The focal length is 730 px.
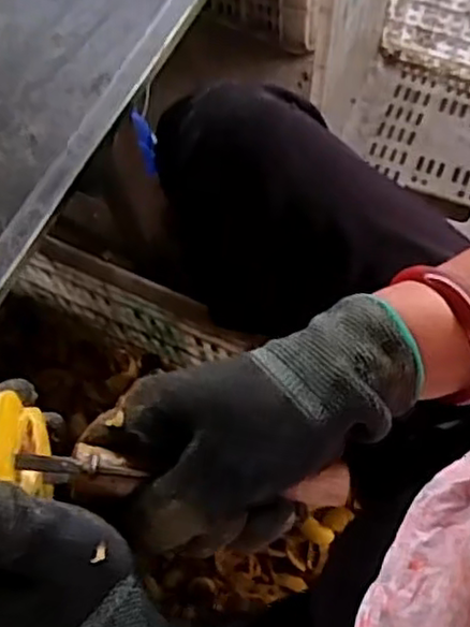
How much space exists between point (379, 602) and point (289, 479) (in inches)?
6.26

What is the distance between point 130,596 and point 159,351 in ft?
1.89

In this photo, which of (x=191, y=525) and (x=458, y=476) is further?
(x=458, y=476)

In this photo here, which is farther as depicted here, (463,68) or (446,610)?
(463,68)

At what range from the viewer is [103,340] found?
0.87m

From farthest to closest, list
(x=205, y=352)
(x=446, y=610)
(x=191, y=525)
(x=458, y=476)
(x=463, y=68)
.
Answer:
(x=463, y=68) > (x=205, y=352) > (x=458, y=476) > (x=446, y=610) > (x=191, y=525)

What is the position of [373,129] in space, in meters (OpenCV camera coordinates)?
(0.197, -0.258, 1.041)

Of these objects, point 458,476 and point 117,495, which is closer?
point 117,495

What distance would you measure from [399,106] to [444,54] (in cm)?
9.5

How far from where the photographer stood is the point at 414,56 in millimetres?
1063

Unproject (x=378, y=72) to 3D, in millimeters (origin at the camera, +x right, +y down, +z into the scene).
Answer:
(209, -349, 1076)

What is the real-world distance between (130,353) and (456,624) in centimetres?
56.7

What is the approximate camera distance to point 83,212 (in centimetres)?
84.5

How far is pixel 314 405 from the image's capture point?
27.7 cm

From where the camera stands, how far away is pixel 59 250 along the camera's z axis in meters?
0.69

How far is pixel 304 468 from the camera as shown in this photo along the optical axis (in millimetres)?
284

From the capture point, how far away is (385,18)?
1018 mm

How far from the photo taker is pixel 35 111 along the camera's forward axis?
2.011 feet

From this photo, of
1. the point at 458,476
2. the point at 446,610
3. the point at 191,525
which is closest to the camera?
the point at 191,525

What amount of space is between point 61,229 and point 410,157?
1.599 ft

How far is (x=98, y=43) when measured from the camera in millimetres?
632

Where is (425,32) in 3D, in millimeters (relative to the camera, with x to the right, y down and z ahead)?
(264, -387, 1023)

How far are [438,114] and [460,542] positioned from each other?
78.5 centimetres
